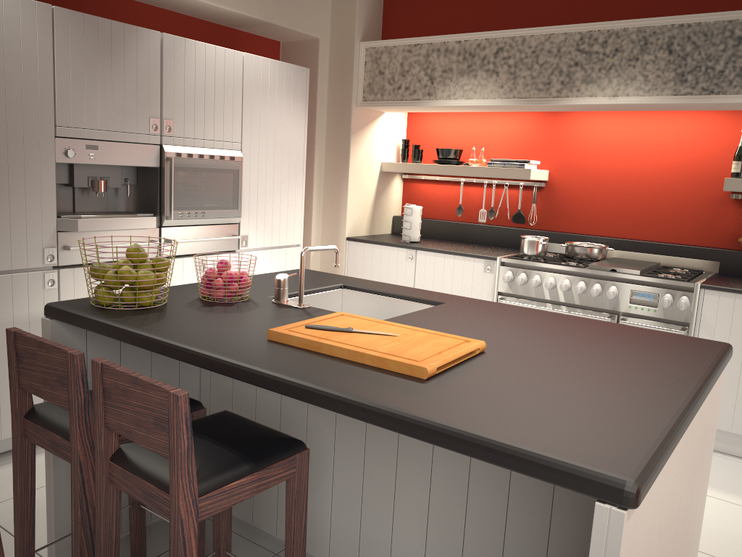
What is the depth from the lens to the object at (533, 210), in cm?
518.2
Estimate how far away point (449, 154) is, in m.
5.40
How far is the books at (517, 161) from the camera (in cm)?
508.1
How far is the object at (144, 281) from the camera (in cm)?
232.3
